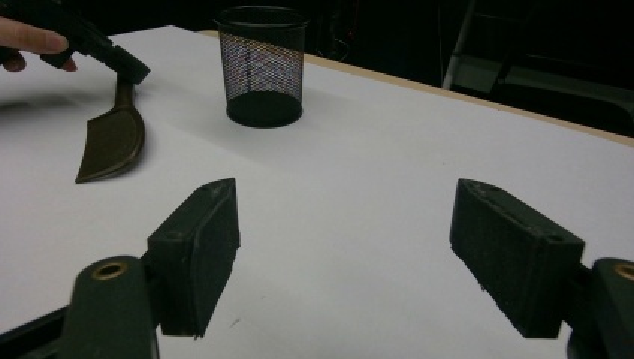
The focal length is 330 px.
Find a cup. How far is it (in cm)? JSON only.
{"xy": [263, 68], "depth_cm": 29.4}
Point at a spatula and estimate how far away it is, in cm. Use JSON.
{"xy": [112, 138], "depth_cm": 28.1}
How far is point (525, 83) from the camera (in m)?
1.383
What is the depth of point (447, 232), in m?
0.228
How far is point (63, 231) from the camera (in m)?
0.207
